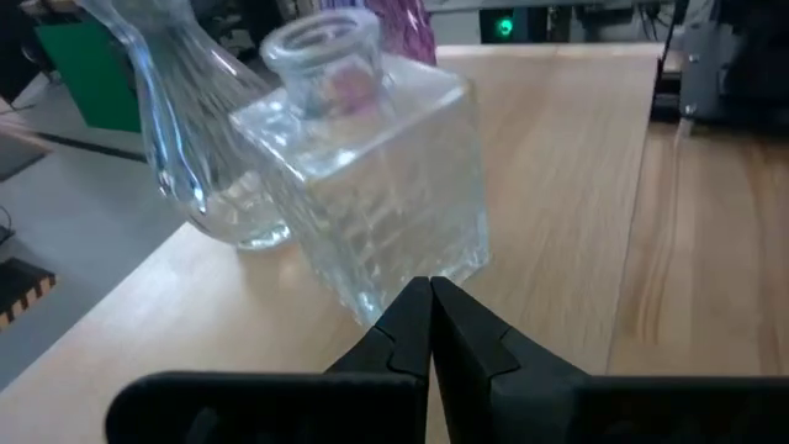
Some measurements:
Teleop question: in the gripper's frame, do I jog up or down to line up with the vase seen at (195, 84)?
Up.
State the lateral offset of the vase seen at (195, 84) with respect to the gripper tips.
Left: 7.9cm.
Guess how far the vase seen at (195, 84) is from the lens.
About 13.5cm.
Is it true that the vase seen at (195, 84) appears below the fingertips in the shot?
No.
